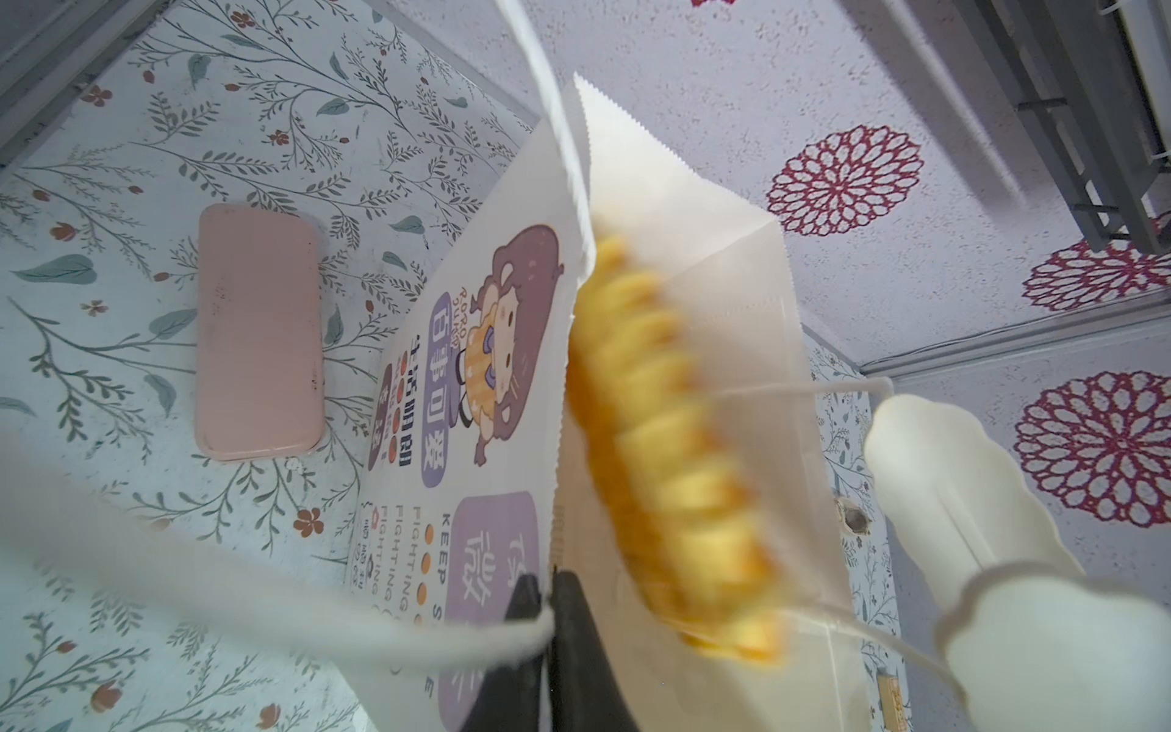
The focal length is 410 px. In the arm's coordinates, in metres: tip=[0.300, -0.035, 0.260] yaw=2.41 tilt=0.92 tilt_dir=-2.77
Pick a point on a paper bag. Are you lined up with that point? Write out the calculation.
Paper bag: at (469, 443)
Where the gripper would land if lowered straight down: (367, 541)
Gap right in the image ≈ -0.005 m (as if seen from straight overhead; perspective puts the point's pixel right of the landing spot)
Gap up in the image ≈ 0.039 m
Image right, in the arm's axes = (cos(yaw), sin(yaw)) = (cos(2.41), sin(2.41)) = (-0.744, 0.668)
Image up, in the arm's axes = (-sin(yaw), cos(yaw)) = (-0.668, -0.744)
Move = gap right × image right + gap up × image up = -0.005 × (-0.744, 0.668) + 0.039 × (-0.668, -0.744) = (-0.022, -0.032) m
Goal = tip + move = (0.300, -0.035) + (-0.022, -0.032) = (0.278, -0.067) m
Length of the move = √((-0.022)² + (-0.032)²) = 0.039 m
Lined up (within 0.02 m)? 0.039 ≥ 0.02, so no
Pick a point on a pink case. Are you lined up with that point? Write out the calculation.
Pink case: at (258, 352)
Where the gripper would land if lowered straight down: (367, 541)
Gap right in the image ≈ -0.086 m
Gap up in the image ≈ 0.114 m
Image right, in the arm's axes = (cos(yaw), sin(yaw)) = (cos(2.41), sin(2.41)) = (-0.744, 0.668)
Image up, in the arm's axes = (-sin(yaw), cos(yaw)) = (-0.668, -0.744)
Move = gap right × image right + gap up × image up = -0.086 × (-0.744, 0.668) + 0.114 × (-0.668, -0.744) = (-0.012, -0.142) m
Goal = tip + move = (0.300, -0.035) + (-0.012, -0.142) = (0.288, -0.177) m
Length of the move = √((-0.012)² + (-0.142)²) = 0.143 m
Lined up (within 0.02 m)? 0.143 ≥ 0.02, so no
